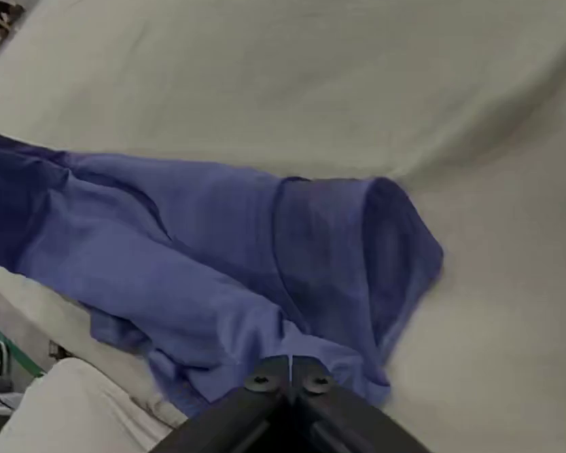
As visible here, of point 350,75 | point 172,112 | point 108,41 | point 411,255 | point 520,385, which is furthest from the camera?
point 108,41

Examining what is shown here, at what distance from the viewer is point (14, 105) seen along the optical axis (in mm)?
606

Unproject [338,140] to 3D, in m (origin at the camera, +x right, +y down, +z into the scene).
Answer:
(0.039, -0.061, 0.269)

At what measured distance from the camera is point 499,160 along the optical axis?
8.30 inches

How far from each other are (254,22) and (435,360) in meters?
0.347

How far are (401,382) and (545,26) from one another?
0.271 m

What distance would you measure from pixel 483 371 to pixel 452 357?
0.063ft

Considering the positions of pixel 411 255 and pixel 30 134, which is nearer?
pixel 411 255

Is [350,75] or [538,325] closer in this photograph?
[538,325]

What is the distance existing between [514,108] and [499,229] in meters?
0.083

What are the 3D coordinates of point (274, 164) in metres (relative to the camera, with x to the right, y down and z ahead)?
(-0.006, -0.046, 0.287)

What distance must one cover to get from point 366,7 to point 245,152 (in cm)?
17.1

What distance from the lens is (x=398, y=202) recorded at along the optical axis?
0.224 meters

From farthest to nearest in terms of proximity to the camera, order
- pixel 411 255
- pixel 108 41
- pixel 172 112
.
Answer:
pixel 108 41 → pixel 172 112 → pixel 411 255

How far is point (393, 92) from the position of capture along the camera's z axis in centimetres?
26.2

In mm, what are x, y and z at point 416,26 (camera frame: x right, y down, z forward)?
(109, -160, 272)

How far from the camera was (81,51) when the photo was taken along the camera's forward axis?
0.535m

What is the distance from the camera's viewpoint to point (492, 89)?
22.5 centimetres

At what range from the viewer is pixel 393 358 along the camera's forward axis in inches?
8.12

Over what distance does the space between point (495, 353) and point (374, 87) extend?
0.656 ft

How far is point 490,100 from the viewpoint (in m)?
0.223

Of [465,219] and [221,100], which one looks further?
[221,100]

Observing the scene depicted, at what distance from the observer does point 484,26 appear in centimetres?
24.4
